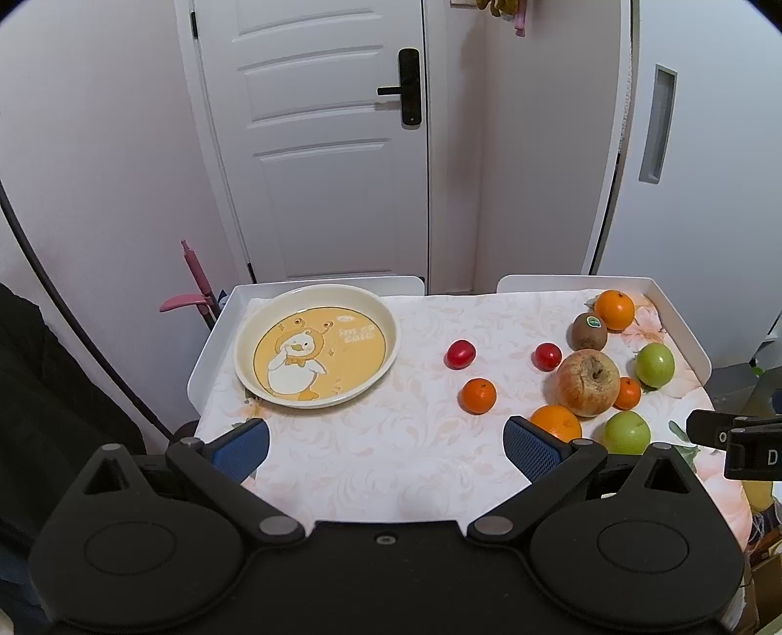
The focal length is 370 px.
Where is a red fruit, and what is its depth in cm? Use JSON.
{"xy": [460, 355], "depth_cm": 40.4}
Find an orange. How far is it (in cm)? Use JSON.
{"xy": [555, 419], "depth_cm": 30.5}
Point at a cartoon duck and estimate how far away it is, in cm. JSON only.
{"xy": [294, 369], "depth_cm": 41.9}
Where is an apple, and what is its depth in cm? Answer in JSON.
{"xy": [587, 375], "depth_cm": 32.3}
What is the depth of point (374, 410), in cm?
38.0
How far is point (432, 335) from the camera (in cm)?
45.8
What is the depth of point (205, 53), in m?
0.85
